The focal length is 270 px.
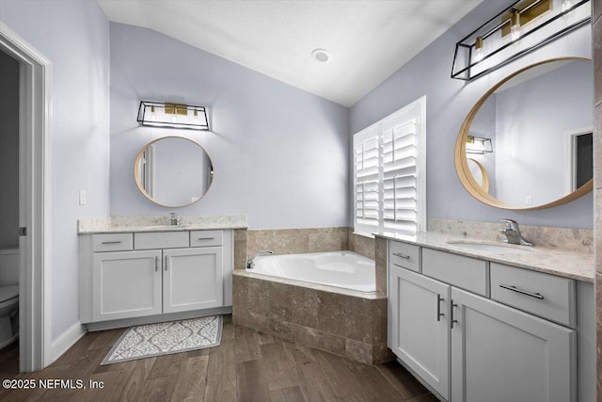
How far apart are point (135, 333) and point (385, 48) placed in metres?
3.08

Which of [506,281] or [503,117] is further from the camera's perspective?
[503,117]

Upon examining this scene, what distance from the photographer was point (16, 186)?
96.0 inches

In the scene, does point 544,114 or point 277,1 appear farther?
point 277,1

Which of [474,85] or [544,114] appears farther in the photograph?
[474,85]

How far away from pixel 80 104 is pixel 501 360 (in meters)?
3.07

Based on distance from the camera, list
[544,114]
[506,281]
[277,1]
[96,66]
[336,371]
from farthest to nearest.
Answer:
[96,66] → [277,1] → [336,371] → [544,114] → [506,281]

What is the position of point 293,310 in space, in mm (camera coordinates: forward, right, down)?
(2078, -53, 826)

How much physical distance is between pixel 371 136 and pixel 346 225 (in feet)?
3.61

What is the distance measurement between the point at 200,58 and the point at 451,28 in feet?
7.79

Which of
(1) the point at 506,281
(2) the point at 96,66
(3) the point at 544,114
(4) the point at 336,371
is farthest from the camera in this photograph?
(2) the point at 96,66

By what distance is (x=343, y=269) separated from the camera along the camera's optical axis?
2.88m

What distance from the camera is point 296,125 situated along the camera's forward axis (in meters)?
3.21

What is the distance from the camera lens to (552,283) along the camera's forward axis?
0.90 metres

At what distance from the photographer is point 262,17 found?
2203 millimetres

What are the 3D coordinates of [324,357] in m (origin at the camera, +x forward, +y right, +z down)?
(1.86, 0.16, 1.06)

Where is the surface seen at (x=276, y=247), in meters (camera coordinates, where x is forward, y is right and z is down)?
(3.11, -0.28, 0.52)

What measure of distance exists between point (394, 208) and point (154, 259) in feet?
7.02

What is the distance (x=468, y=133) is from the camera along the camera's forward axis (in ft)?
6.02

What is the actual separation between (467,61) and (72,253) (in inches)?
123

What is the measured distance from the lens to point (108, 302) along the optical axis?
2.23 meters

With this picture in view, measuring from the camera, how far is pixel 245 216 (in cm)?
303

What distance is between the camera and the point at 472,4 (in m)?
1.75
